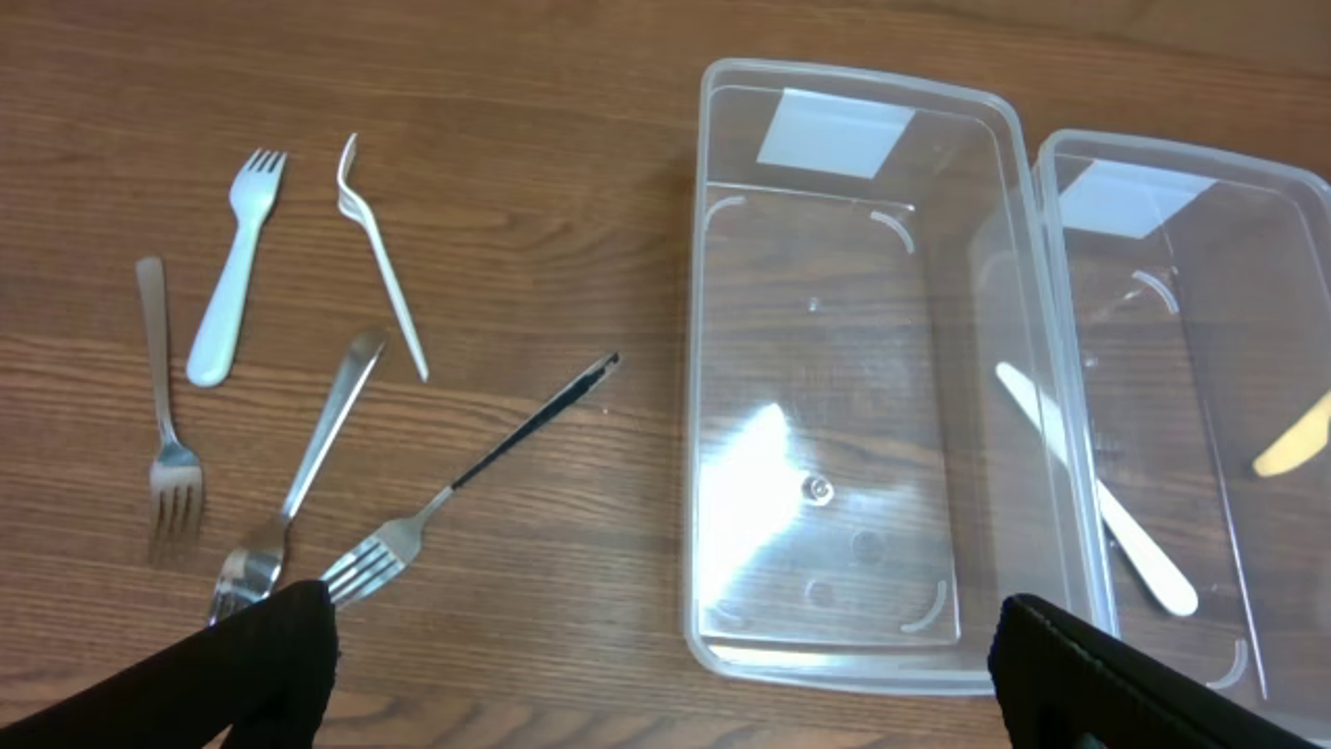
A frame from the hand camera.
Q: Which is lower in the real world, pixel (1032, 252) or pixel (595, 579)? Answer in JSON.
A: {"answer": "pixel (595, 579)"}
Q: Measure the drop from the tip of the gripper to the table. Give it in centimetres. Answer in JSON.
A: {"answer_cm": 27.9}
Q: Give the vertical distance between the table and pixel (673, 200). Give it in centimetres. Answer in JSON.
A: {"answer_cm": 0.0}
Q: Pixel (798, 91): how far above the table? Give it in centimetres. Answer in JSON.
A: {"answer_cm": 8.8}
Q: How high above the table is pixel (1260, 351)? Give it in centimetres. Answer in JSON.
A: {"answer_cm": 2.7}
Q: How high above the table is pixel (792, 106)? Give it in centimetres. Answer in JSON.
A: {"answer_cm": 7.7}
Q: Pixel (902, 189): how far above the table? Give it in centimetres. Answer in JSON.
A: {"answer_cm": 1.7}
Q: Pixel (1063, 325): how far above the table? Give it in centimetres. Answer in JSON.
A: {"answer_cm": 9.7}
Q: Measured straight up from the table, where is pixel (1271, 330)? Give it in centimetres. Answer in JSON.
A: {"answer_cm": 4.0}
